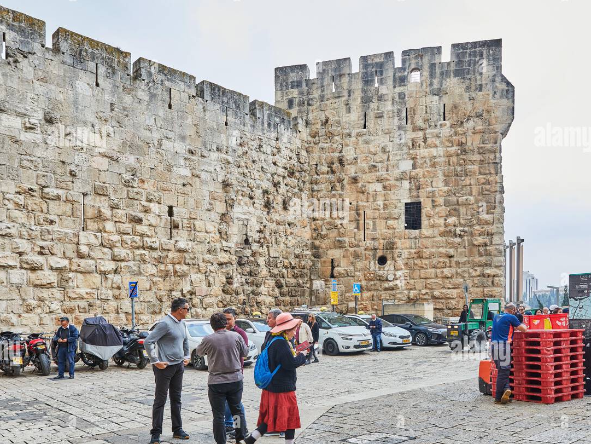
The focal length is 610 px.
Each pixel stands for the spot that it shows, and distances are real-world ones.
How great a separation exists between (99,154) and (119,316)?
4.09 meters

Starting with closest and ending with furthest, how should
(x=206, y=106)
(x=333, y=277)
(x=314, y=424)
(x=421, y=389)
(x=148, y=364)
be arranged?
1. (x=314, y=424)
2. (x=421, y=389)
3. (x=148, y=364)
4. (x=206, y=106)
5. (x=333, y=277)

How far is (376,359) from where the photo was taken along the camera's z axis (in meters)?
15.5

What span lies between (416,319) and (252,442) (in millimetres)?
15090

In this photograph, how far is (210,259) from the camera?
18267mm

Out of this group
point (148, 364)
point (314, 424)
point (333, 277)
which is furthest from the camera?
point (333, 277)

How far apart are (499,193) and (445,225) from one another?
7.03ft

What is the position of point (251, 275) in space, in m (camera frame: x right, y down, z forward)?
(-1.42, 1.75, 19.82)

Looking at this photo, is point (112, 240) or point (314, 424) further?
point (112, 240)

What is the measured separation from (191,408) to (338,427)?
2.54 meters

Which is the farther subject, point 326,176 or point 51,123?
point 326,176

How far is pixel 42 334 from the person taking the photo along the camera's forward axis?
1317cm

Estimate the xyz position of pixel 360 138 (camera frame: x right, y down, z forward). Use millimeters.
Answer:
(2426, -3091, 22536)

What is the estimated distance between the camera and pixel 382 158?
2221cm

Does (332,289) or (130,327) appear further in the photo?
(332,289)

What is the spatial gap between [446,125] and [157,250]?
11.3m

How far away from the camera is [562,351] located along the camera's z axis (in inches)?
331

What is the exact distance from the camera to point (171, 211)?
679 inches

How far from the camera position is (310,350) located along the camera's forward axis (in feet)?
48.7

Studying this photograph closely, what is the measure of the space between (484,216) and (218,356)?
54.8 ft

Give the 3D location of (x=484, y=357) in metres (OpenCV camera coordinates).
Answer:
(5.04, 3.61, 15.90)

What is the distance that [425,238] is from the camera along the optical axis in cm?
2154

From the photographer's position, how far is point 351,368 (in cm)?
1358
